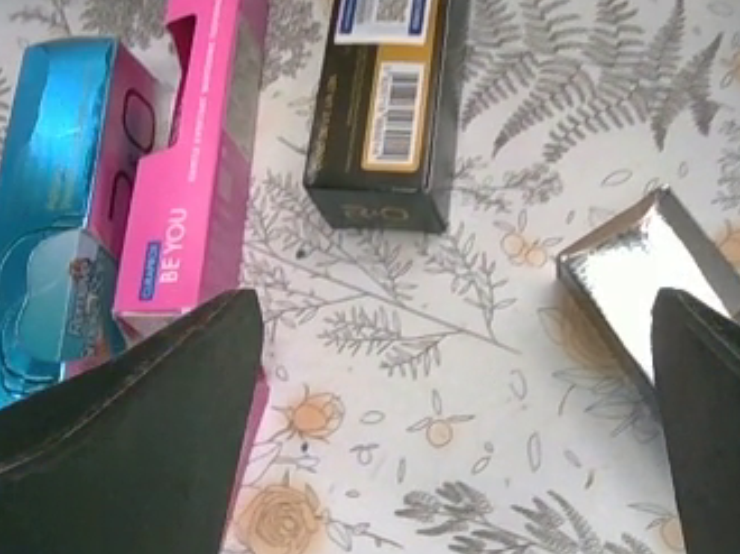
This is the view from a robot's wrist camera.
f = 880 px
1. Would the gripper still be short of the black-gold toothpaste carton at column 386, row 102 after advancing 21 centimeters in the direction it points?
Nope.
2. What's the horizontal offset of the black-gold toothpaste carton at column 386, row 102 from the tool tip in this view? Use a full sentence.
Taken left-right from the claw, the black-gold toothpaste carton at column 386, row 102 is located 2.7 centimeters left.
